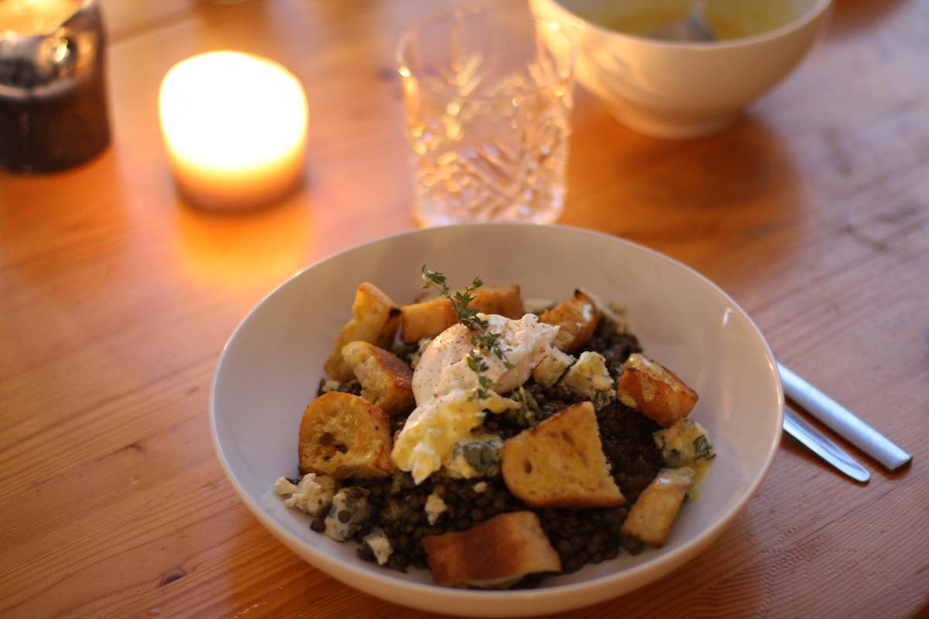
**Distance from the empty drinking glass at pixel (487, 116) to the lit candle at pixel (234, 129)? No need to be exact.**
0.13 meters

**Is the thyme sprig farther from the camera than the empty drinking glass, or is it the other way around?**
the empty drinking glass

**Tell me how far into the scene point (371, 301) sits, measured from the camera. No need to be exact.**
0.57 meters

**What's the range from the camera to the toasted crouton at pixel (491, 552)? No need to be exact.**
0.48 meters

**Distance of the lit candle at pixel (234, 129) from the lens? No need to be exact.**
0.70 meters

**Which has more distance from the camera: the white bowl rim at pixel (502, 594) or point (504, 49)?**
point (504, 49)

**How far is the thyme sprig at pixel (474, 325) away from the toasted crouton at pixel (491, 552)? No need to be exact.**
0.09 meters

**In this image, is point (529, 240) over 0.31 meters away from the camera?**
yes

